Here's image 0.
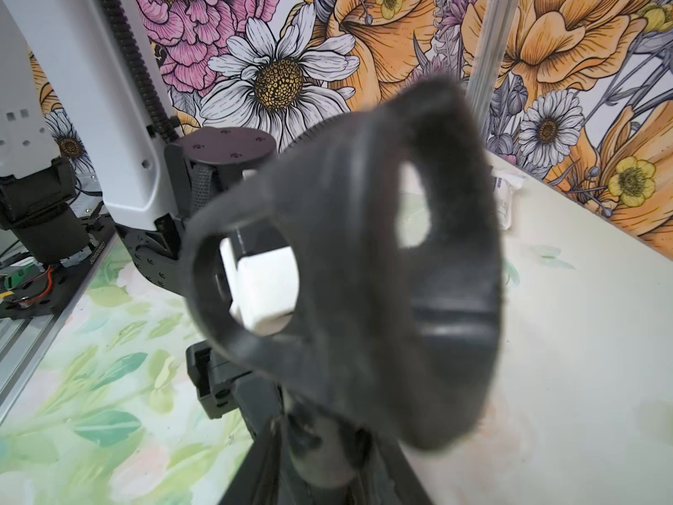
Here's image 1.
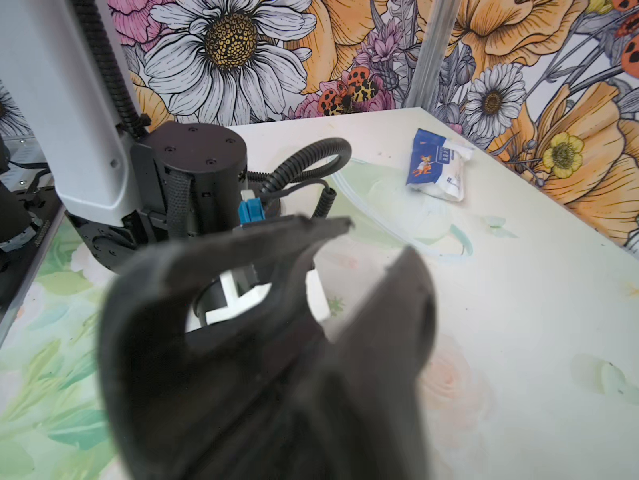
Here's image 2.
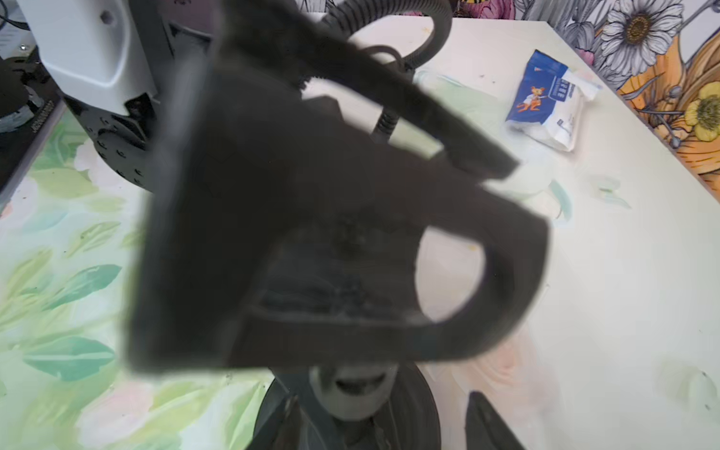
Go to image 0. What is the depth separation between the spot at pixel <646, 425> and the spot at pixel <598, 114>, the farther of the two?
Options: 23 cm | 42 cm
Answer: 23 cm
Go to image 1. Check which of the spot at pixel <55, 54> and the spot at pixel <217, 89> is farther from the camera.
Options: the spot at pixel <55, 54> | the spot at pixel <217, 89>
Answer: the spot at pixel <217, 89>
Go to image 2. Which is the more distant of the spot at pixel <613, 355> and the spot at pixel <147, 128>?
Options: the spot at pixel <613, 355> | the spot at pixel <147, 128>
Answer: the spot at pixel <613, 355>
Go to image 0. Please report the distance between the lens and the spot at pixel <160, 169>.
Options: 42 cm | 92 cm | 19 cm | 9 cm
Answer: 19 cm
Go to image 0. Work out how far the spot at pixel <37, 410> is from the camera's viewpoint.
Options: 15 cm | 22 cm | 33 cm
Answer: 22 cm
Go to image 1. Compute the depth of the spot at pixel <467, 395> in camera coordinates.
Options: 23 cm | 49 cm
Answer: 23 cm
